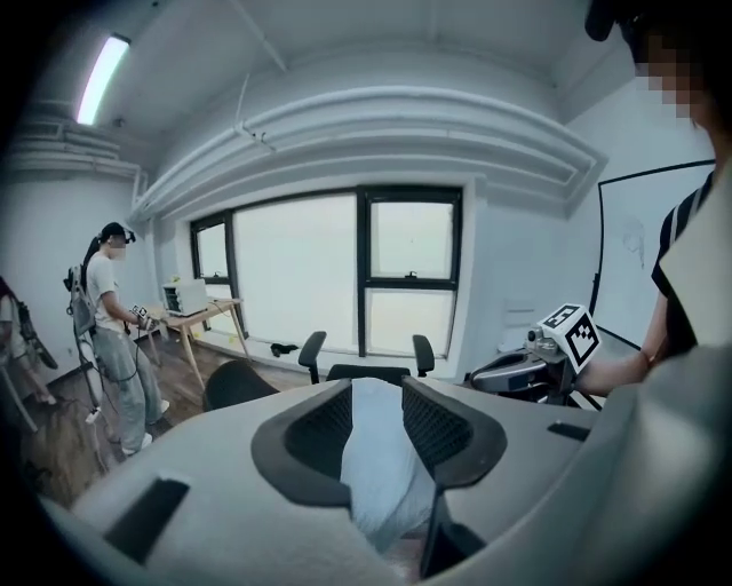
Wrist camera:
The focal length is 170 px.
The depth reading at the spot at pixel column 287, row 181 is 4 feet.
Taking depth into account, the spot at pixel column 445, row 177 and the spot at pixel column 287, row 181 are 4 feet apart.
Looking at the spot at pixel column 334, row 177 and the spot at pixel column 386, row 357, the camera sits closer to the spot at pixel column 334, row 177.
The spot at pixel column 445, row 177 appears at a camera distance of 4 feet.
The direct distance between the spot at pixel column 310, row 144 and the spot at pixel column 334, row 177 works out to 1 foot.
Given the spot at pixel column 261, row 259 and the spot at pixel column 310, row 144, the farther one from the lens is the spot at pixel column 261, row 259.
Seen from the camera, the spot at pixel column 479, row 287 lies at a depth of 4 feet.
